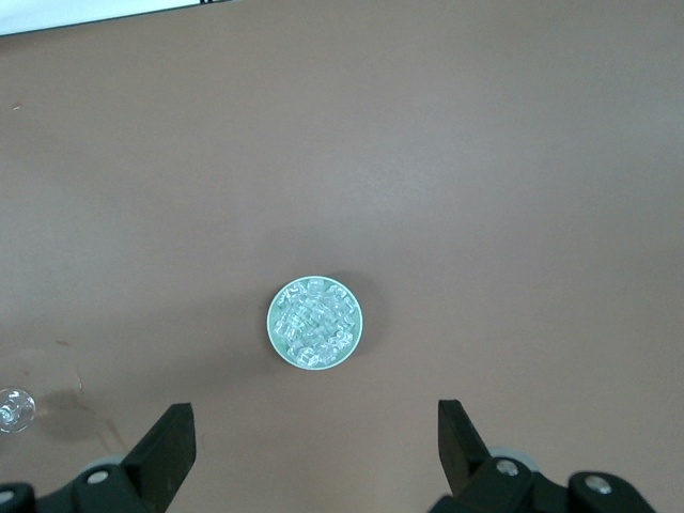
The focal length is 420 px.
### How far does the surface at [586, 133] sit from the surface at [426, 299] (centimeters)? Reply in plain English.
Around 35.1 centimeters.

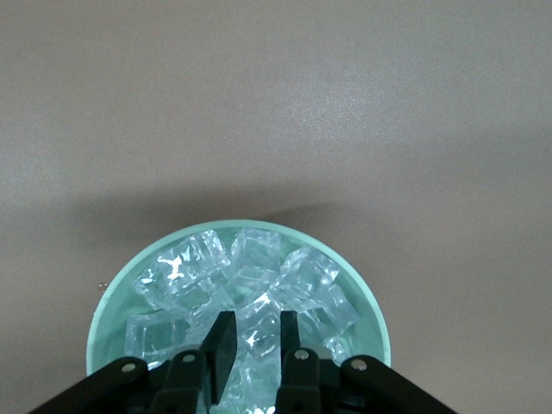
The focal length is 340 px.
### How far does the surface at [283, 304] sit from the surface at [134, 103] (centimeters)? Reply in plain English.
Around 13.5 centimeters.

